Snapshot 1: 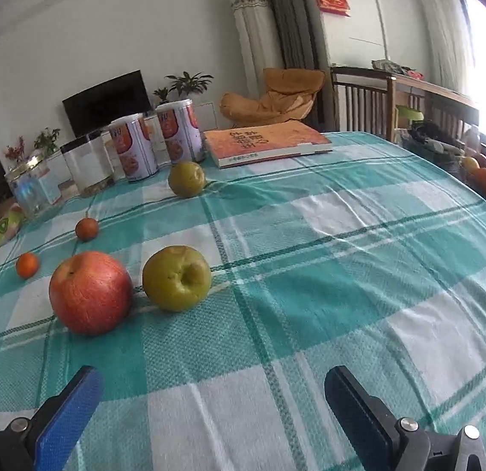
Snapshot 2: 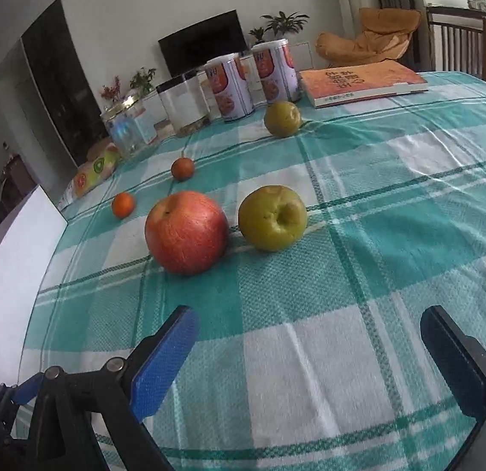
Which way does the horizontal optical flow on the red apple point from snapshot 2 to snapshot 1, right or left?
left
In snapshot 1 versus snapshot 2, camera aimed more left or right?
right
